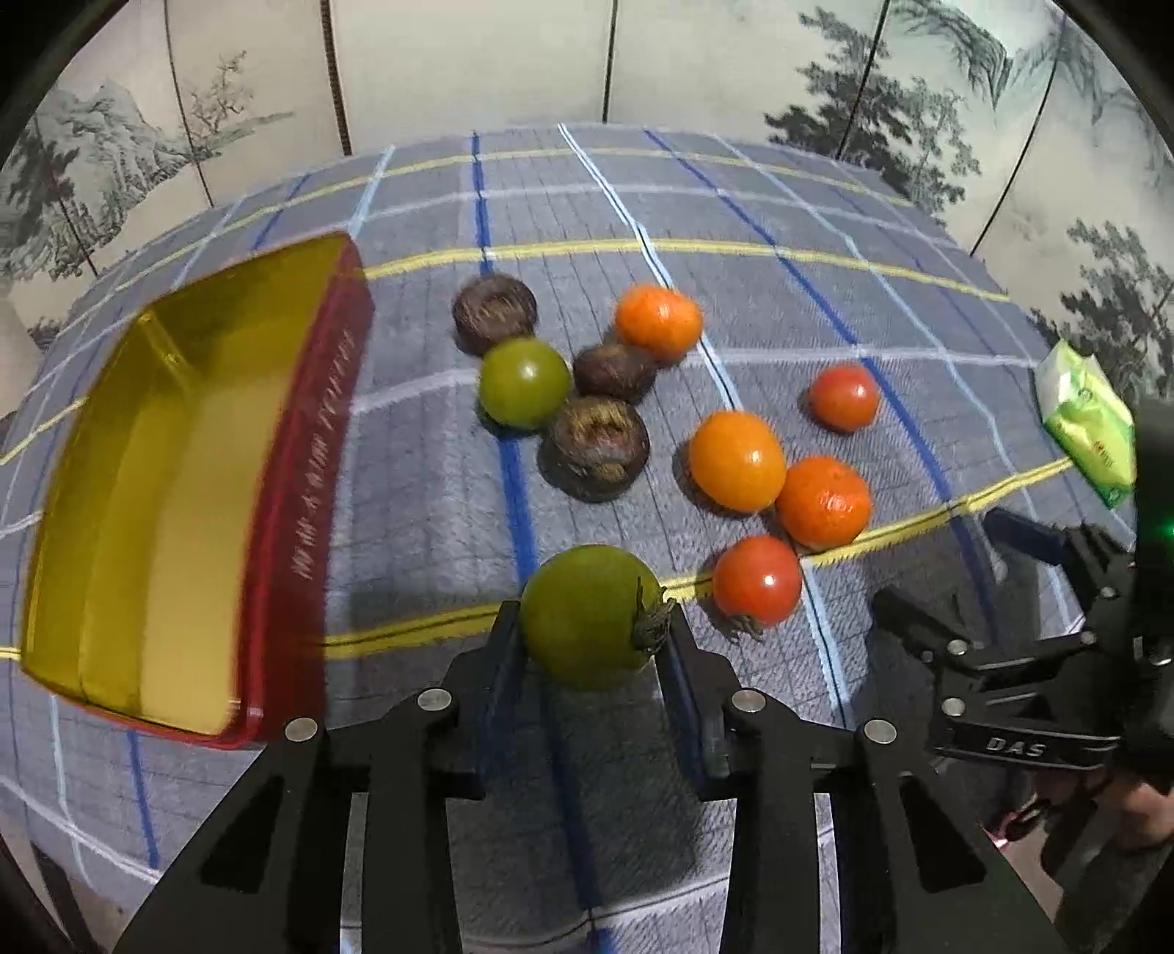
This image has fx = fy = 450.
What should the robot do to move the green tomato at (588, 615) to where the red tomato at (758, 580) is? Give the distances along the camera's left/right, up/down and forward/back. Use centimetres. Right: 5.3 centimetres; up: 0.2 centimetres; forward: 2.7 centimetres
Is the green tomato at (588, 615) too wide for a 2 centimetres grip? Yep
